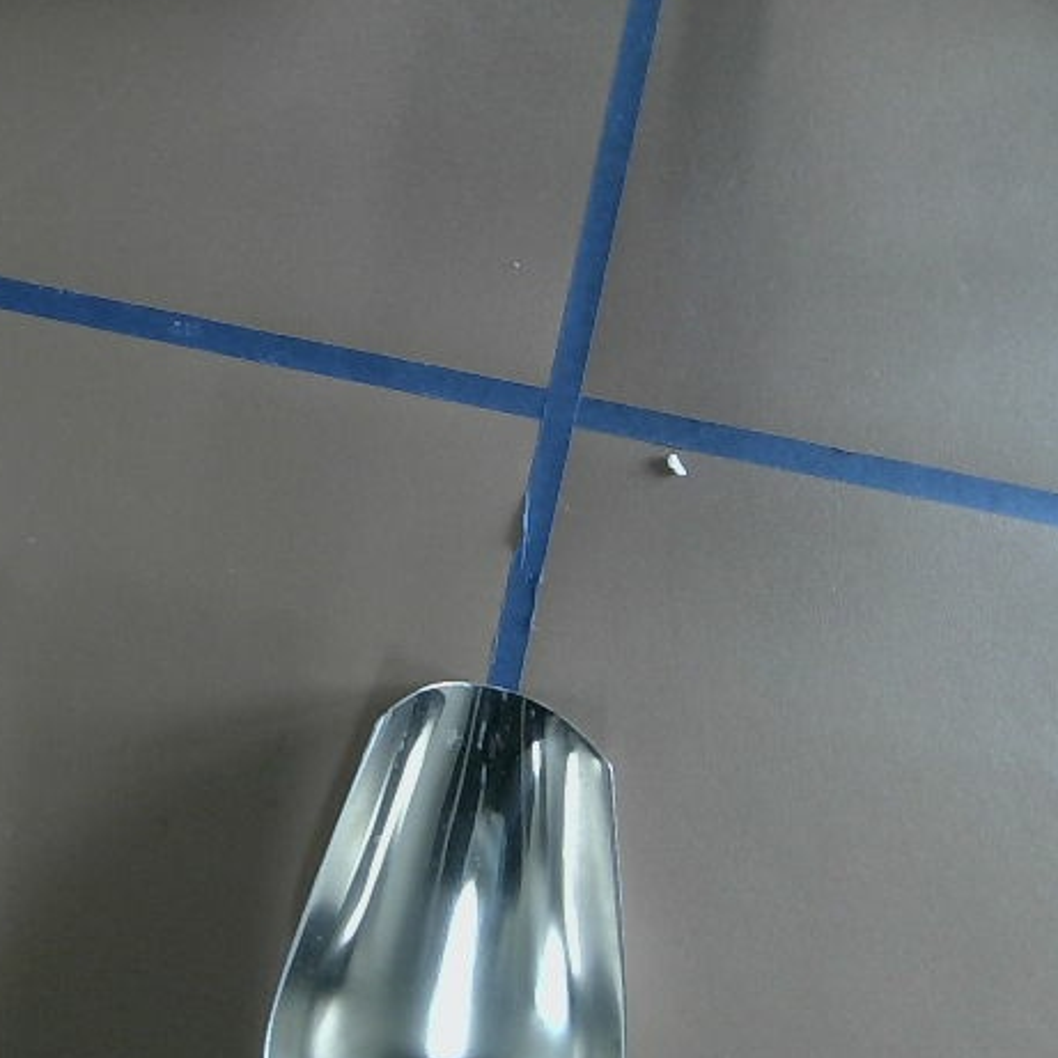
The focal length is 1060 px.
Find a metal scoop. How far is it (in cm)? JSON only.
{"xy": [457, 932], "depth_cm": 29.5}
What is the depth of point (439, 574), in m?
0.328
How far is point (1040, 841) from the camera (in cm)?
32.3
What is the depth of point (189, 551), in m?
0.330
